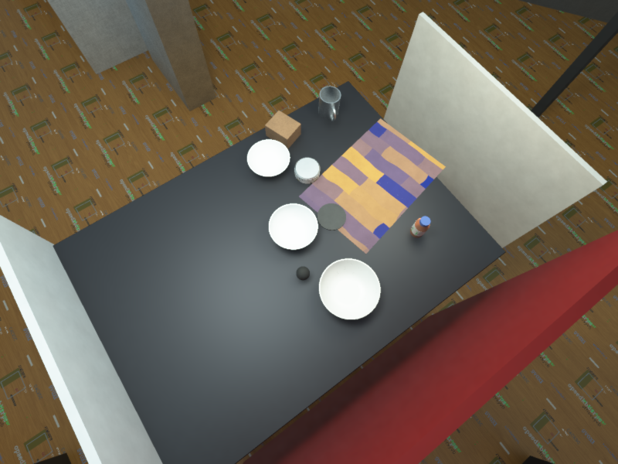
**If I'm looking through this camera, how far away is the surface at [283, 400]?**
102.7 cm

**If I'm looking through this camera, how far away is the surface at [335, 270]?**
113.6 cm

**If I'm looking through this camera, how far away is the surface at [271, 175]?**
122.6 cm

**If I'm looking through this camera, how far away is the bowl at [349, 288]?**
113.9 cm

**If I'm looking through this camera, how far away is the surface at [297, 244]?**
117.6 cm

**If I'm looking through this camera, how far away is the surface at [323, 297]?**
109.2 cm

**How far does the camera sit from the ball at [303, 273]?**
111.3 cm

